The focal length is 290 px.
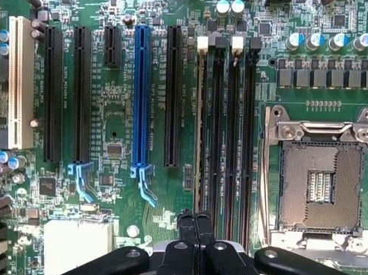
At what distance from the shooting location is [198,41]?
0.17m

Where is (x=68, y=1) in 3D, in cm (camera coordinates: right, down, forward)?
(-7.8, -9.2, 19.4)

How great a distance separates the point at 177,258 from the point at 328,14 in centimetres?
17.5

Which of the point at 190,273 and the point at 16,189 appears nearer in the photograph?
the point at 190,273

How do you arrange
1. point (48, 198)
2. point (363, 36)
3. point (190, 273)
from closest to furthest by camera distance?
point (190, 273), point (363, 36), point (48, 198)

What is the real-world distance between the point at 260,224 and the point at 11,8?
0.22 metres

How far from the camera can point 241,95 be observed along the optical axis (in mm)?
191

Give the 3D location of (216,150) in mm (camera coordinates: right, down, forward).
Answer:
(21, 8, 191)

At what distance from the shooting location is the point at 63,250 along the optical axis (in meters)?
0.19

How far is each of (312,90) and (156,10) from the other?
0.11 meters

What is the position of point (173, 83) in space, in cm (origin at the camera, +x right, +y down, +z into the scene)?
(-0.7, -3.4, 18.7)

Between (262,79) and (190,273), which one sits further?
(262,79)

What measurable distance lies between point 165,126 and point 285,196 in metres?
0.09

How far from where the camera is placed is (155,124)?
0.638 ft

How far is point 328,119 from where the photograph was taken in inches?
7.48

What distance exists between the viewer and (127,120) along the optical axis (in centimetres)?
19.5

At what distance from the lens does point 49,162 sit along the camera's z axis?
0.19 metres

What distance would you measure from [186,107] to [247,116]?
40 mm

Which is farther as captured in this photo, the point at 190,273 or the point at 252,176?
the point at 252,176

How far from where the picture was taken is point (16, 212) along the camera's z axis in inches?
7.89

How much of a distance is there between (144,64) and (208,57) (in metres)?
0.04

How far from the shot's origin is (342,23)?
0.615 feet

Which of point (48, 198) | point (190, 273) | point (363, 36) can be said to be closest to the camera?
point (190, 273)
